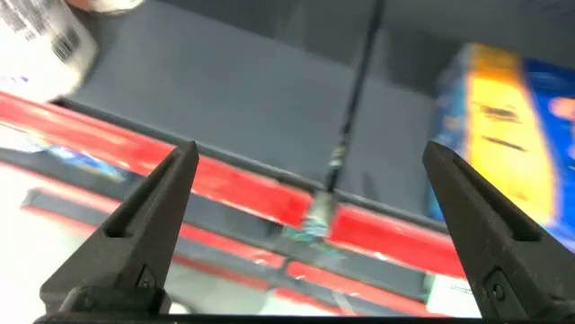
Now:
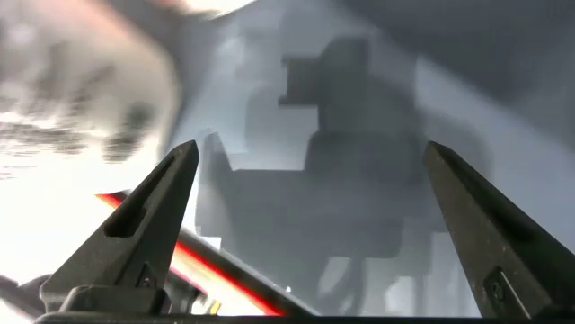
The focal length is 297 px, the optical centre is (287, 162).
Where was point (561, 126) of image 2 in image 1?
[289, 36]
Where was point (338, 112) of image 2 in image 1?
[181, 43]
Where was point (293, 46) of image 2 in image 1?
[154, 20]
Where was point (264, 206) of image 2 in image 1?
[145, 86]
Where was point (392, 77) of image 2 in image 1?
[206, 27]
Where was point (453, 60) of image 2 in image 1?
[235, 18]
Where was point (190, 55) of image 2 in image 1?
[97, 29]
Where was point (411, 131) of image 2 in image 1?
[219, 46]
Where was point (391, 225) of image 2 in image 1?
[215, 84]
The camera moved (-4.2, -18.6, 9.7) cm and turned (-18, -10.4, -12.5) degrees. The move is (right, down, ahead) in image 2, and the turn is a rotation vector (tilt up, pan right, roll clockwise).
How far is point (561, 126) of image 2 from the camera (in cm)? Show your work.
Match in image 1: (289, 36)
Lens distortion: small
With the camera's turn undone = (289, 36) rotated by (18, 10.4, 12.5) degrees = (397, -91)
Shift in y = -91 - 126 = -217 px
Pixels from centre = -91 - 162 = -253 px
Depth = (focal length * move down - pixels from centre * move ahead) / shift = (297 * (-18.6) - (-253) * 9.7) / (-217) = (-5524.2 - (-2454.1)) / (-217) = -3070.1 / (-217) = 14.1 cm
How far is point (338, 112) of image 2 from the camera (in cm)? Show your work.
Match in image 1: (181, 43)
Lens distortion: small
With the camera's turn undone = (181, 43) rotated by (18, 10.4, 12.5) degrees = (266, -96)
Shift in y = -96 - 112 = -208 px
Pixels from centre = -96 - 162 = -258 px
Depth = (focal length * move down - pixels from centre * move ahead) / shift = (297 * (-18.6) - (-258) * 9.7) / (-208) = (-5524.2 - (-2502.6)) / (-208) = -3021.6 / (-208) = 14.5 cm
